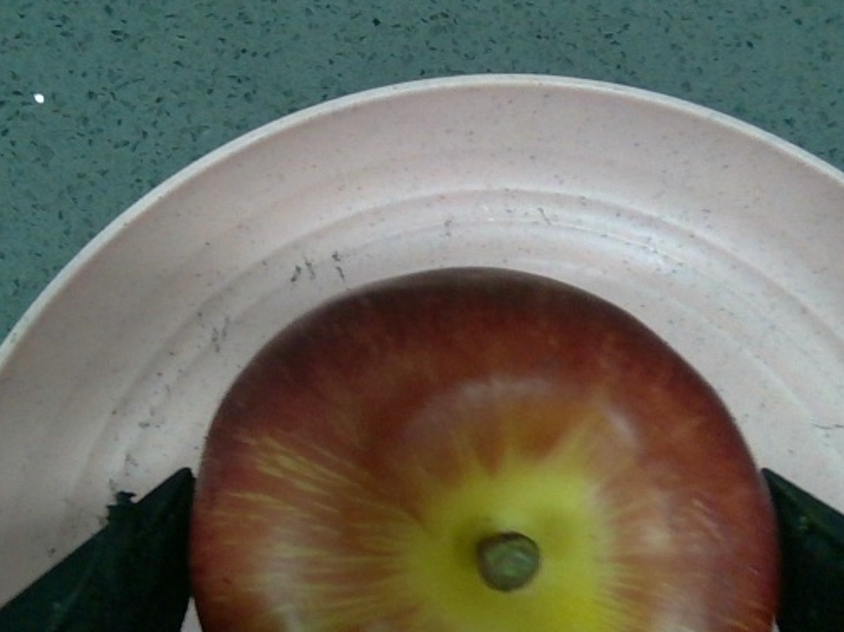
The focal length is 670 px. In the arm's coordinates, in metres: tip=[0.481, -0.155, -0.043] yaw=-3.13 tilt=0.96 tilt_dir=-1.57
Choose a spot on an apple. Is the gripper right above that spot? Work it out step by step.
Apple: pixel (490, 532)
Going straight down, the gripper lands at: (472, 493)
Gap right in the picture ≈ -0.002 m
Gap up in the picture ≈ -0.012 m
Picture right, in the arm's axes = (cos(yaw), sin(yaw)) = (cos(-3.13), sin(-3.13)) = (-1.000, -0.012)
Picture up, in the arm's axes = (-sin(yaw), cos(yaw)) = (0.012, -1.000)
Move = gap right × picture right + gap up × picture up = -0.002 × (-1.000, -0.012) + (-0.012) × (0.012, -1.000) = (0.002, 0.012) m
Target = tip + move = (0.481, -0.155) + (0.002, 0.012) = (0.483, -0.143) m
Distance to move = √(0.002² + 0.012²) = 0.012 m
Lined up (within 0.02 m)? 0.012 < 0.02, so yes
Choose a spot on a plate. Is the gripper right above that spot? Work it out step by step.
Plate: pixel (541, 161)
Going straight down, the gripper lands at: (472, 493)
Gap right in the picture ≈ 0.020 m
Gap up in the picture ≈ 0.081 m
Picture right, in the arm's axes = (cos(yaw), sin(yaw)) = (cos(-3.13), sin(-3.13)) = (-1.000, -0.012)
Picture up, in the arm's axes = (-sin(yaw), cos(yaw)) = (0.012, -1.000)
Move = gap right × picture right + gap up × picture up = 0.020 × (-1.000, -0.012) + 0.081 × (0.012, -1.000) = (-0.019, -0.081) m
Target = tip + move = (0.481, -0.155) + (-0.019, -0.081) = (0.462, -0.236) m
Distance to move = √((-0.019)² + (-0.081)²) = 0.083 m
Lined up (within 0.02 m)? 0.083 ≥ 0.02, so no
